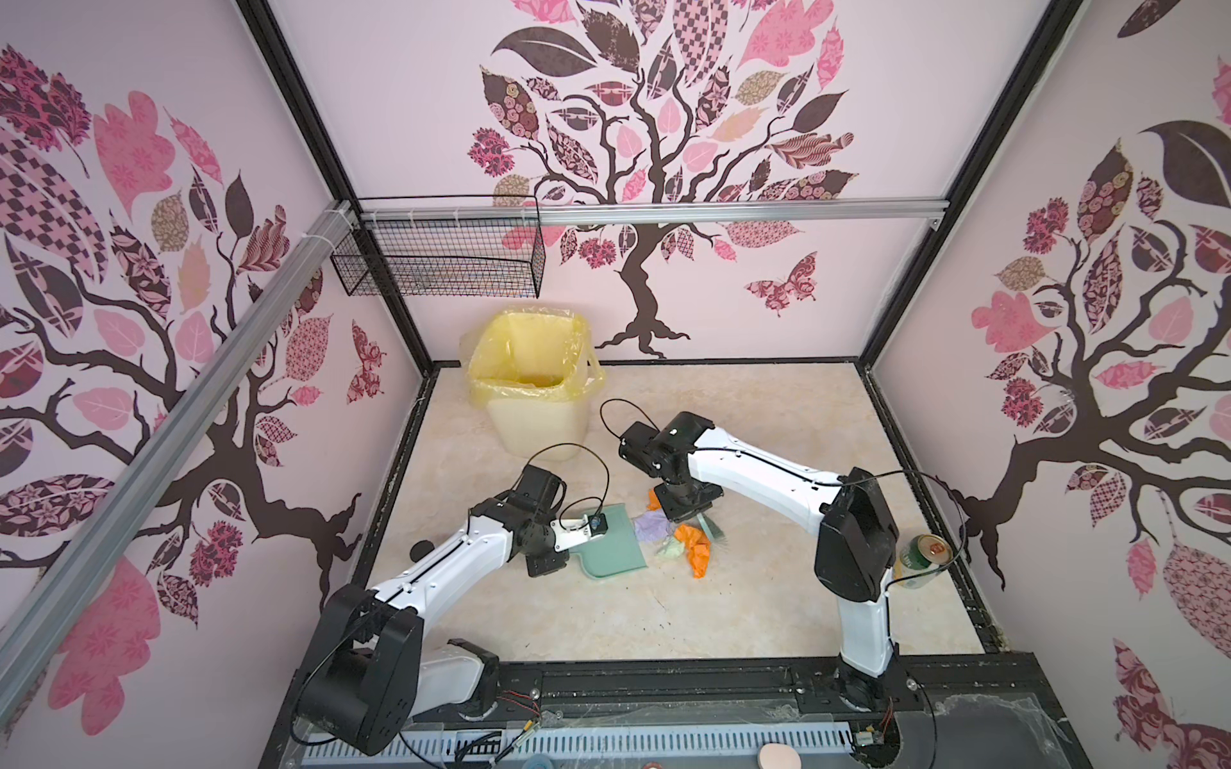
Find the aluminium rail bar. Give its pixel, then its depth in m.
(327, 242), 0.812 m
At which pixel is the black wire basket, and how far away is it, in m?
(429, 246), 0.957 m
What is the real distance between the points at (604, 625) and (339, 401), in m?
0.69
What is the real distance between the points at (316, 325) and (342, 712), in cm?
67.3
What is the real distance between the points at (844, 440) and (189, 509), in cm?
117.0
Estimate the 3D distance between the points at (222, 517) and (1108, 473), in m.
1.25
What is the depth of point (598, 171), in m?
0.90
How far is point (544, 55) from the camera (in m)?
0.74
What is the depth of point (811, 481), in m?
0.53
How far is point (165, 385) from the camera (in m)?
0.57
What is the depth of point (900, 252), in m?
1.06
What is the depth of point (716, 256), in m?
1.05
